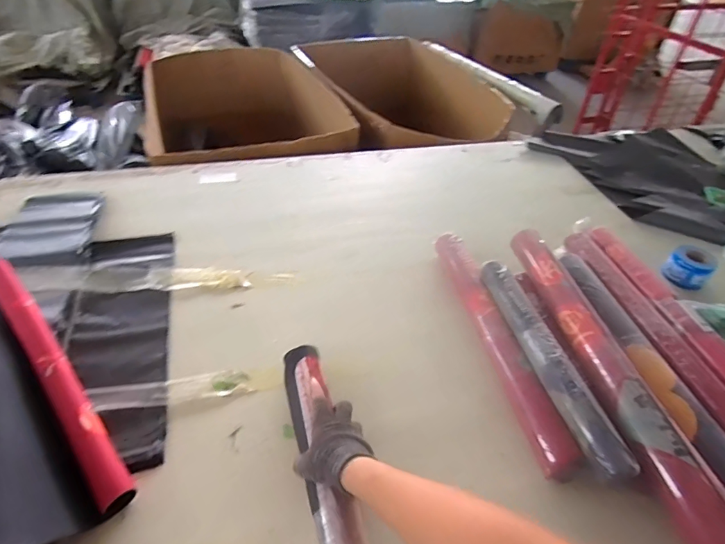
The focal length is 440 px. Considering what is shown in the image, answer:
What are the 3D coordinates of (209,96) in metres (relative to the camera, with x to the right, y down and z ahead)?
(-0.693, -0.791, 1.984)

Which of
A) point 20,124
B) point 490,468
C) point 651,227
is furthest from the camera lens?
point 20,124

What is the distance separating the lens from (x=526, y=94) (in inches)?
67.57

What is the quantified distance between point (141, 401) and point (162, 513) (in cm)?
16.9

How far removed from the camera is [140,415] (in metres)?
0.63

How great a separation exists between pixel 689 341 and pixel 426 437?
1.537 ft

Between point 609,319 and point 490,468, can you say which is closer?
point 490,468

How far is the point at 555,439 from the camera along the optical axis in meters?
0.59

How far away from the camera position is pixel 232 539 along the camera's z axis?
1.707ft

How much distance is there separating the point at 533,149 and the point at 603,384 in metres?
0.90

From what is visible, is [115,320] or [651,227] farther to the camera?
[651,227]

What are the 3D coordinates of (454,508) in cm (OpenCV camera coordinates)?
(7.5, 19.4, 35.9)

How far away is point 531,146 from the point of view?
4.374ft

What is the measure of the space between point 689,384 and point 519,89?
143.5 centimetres

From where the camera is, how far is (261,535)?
52.2 centimetres

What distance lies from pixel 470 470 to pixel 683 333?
0.44m

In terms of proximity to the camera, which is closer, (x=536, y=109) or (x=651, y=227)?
(x=651, y=227)

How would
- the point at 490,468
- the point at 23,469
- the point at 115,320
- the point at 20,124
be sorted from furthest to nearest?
the point at 20,124 > the point at 115,320 > the point at 490,468 > the point at 23,469

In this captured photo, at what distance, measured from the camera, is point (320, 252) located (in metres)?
0.91

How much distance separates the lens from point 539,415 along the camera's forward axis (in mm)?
622

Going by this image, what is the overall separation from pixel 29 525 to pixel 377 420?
456mm

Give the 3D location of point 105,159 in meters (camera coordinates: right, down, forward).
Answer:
(-0.977, -0.425, 1.668)

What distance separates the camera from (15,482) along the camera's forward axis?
1.639ft
